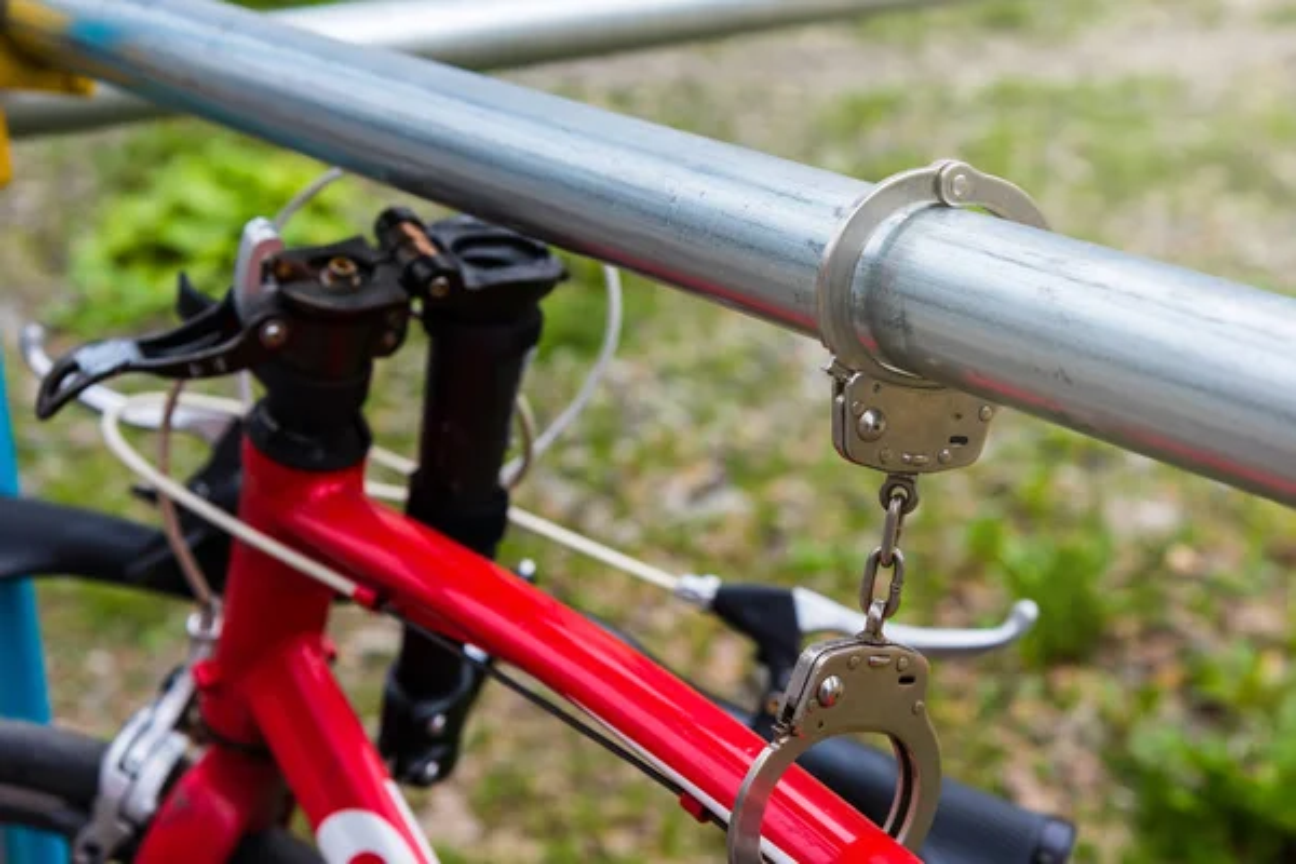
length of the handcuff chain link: 4.6 centimeters
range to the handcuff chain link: 65.1 centimeters
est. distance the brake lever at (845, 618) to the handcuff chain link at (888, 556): 25.1 centimeters
